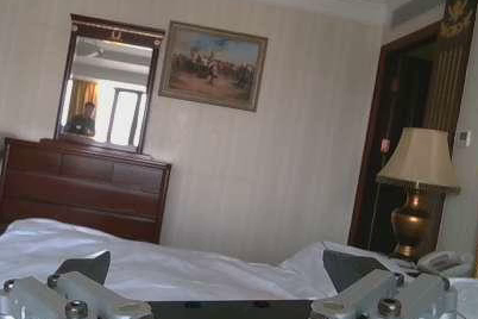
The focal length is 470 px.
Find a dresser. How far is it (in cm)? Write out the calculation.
Pixel: (109, 191)
Edge pixels: (0, 180), (164, 197)
Apparent span = sqrt((164 - 0)^2 + (197 - 180)^2) = 165 px
Physical span: about 110.0 cm
Depth = focal length * physical span / apparent span = 470 * 110.0 / 165 = 313.3 cm
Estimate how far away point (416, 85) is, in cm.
346.7
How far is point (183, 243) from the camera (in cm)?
365.6
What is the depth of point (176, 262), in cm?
151.2
